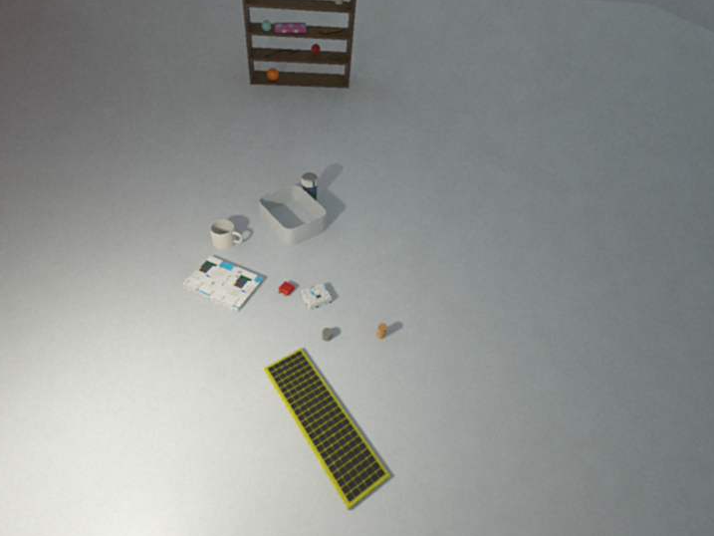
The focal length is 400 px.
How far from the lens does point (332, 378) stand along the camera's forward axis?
1189mm

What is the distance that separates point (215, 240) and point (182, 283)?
0.693ft

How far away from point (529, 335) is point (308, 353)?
0.745 meters

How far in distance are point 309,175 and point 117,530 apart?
1.297 meters

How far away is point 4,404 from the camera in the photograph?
1034 millimetres

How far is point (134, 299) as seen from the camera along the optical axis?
130.4 centimetres

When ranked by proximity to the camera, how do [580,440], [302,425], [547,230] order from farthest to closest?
1. [547,230]
2. [580,440]
3. [302,425]

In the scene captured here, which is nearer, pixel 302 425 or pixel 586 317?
pixel 302 425

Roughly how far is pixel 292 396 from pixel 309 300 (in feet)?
1.090

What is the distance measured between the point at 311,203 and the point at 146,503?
113.4cm

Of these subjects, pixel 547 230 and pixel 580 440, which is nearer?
pixel 580 440

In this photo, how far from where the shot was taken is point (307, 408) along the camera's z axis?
1.101m

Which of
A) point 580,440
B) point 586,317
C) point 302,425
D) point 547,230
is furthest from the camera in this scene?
point 547,230

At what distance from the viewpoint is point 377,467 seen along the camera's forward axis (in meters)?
1.019

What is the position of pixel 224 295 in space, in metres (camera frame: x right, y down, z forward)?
(-0.447, 0.092, 1.326)

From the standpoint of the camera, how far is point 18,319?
1208 mm

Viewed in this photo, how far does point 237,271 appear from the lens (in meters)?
1.403

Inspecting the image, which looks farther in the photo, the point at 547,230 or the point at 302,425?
the point at 547,230

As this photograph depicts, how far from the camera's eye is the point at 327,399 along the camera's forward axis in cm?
112.6

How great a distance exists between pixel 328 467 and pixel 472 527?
14.40 inches

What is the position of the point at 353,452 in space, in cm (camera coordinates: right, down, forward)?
(-1.2, 47.4, 103.7)

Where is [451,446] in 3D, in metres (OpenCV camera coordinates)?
(0.252, 0.479, 1.092)

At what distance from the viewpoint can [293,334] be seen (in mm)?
1277
